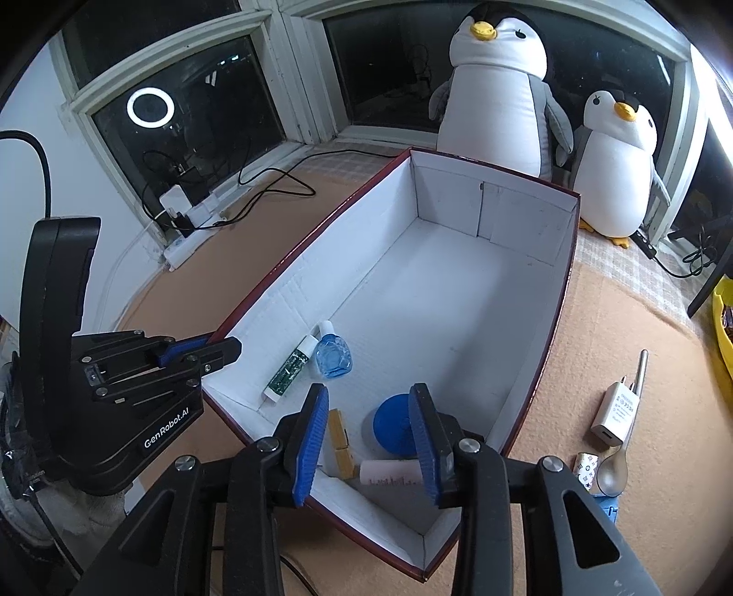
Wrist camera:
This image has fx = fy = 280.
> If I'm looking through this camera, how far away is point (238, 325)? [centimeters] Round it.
Point (238, 325) sits about 19 centimeters away.
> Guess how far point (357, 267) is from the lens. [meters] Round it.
I'd say 0.29 meters.
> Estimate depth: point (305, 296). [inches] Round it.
The depth is 9 inches.
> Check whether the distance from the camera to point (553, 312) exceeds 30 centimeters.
No
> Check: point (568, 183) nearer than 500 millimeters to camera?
Yes
